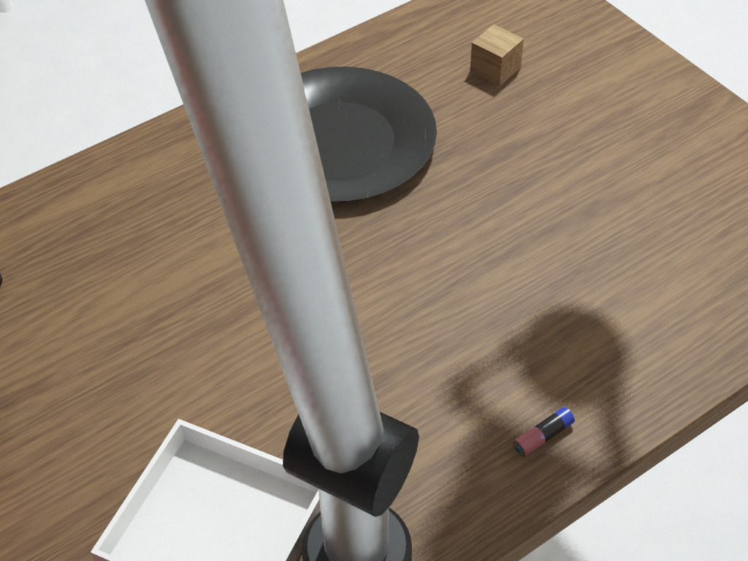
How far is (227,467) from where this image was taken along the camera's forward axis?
0.882 metres

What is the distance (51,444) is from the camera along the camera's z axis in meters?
0.901

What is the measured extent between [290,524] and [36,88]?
146.4 cm

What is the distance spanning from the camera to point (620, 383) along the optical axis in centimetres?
92.8

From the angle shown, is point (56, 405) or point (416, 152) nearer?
point (56, 405)

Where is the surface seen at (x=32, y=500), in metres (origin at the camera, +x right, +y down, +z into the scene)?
(-0.250, 0.161, 0.870)

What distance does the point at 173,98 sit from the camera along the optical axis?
6.841 feet

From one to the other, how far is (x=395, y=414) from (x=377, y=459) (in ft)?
0.766

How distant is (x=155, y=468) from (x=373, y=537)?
19.2 cm

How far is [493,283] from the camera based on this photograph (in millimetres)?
996

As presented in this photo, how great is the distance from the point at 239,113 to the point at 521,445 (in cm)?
52.6

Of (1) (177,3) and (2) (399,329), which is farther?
(2) (399,329)

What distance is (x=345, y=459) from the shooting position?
669 mm

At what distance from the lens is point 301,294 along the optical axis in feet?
1.684

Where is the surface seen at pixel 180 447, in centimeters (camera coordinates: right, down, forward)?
(-14.6, 12.5, 89.4)

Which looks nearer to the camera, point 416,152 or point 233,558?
point 233,558

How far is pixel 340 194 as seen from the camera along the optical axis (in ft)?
3.431
